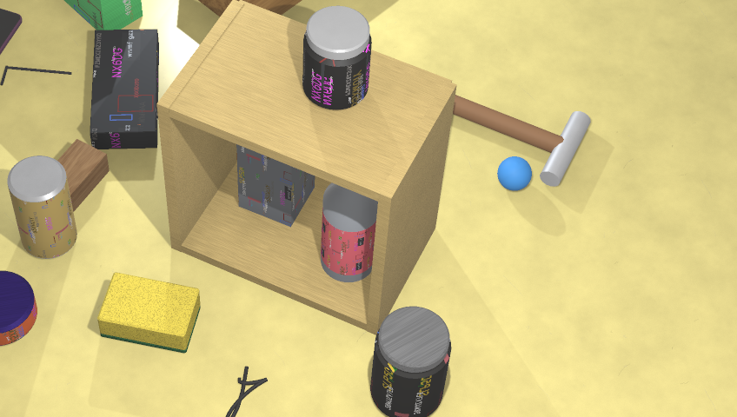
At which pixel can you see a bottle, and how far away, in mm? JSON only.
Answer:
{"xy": [348, 234], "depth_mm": 1682}

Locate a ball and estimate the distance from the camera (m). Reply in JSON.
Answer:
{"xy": [514, 173], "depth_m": 1.838}

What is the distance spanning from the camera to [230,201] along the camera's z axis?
182.3 centimetres

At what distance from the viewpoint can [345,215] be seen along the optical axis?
5.450ft

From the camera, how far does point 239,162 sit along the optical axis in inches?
68.67

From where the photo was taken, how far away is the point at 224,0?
6.500ft

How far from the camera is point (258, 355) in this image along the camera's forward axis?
171.4 cm

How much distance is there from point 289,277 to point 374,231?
12.8 cm

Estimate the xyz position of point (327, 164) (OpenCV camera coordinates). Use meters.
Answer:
(-0.042, -0.045, 1.542)

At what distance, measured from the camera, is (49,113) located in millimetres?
1907

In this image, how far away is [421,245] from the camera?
1788 millimetres

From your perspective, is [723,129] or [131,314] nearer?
[131,314]

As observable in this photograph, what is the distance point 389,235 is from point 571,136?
15.91 inches

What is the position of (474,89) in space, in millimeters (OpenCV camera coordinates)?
(139, -157, 1966)

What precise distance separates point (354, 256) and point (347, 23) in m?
0.31

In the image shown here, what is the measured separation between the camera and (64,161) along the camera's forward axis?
5.971ft

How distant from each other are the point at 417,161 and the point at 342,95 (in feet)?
0.34

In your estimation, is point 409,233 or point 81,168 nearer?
point 409,233

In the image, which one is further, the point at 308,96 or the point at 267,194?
the point at 267,194
